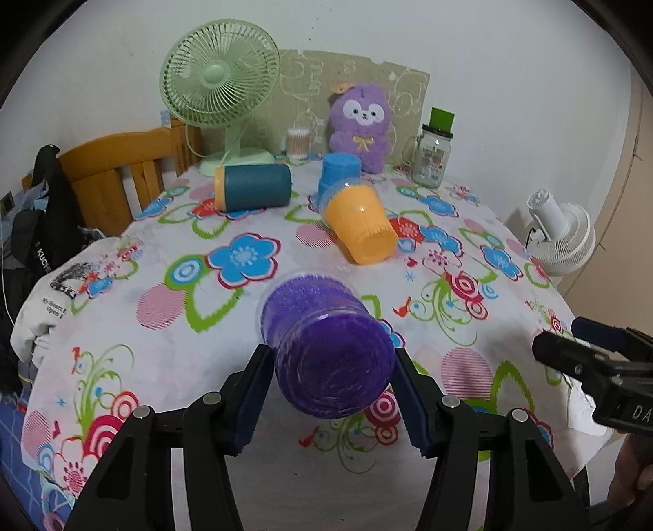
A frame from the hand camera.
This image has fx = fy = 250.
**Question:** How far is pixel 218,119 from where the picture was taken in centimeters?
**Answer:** 34.2 centimeters.

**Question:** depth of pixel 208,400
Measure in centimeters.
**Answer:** 7.1 centimeters.

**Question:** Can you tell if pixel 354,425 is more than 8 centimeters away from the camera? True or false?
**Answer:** True.

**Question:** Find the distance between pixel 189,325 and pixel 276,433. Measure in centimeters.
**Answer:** 11.9 centimeters.

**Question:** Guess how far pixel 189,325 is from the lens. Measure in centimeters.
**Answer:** 19.3 centimeters.

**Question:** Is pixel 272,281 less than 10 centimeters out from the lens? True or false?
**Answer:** False.

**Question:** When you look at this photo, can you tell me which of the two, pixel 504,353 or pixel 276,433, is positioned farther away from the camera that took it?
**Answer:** Pixel 504,353.

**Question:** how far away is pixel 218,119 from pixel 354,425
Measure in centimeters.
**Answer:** 48.2 centimeters.

